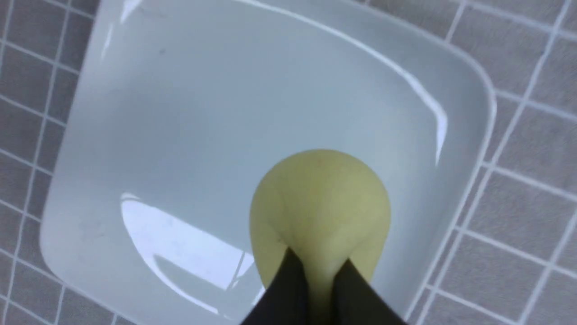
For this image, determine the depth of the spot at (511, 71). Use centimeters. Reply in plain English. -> About 22.3 centimetres.
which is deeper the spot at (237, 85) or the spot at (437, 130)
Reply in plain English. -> The spot at (237, 85) is the more distant one.
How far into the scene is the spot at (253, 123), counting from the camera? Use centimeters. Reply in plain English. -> 26.1 centimetres, roughly.
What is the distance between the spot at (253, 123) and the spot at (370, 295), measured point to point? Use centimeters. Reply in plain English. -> Roughly 18.8 centimetres.
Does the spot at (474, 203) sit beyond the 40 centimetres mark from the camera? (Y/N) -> N.
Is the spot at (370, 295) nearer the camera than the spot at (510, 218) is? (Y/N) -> Y.
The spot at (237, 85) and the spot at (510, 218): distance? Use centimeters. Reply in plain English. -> roughly 18.0 centimetres
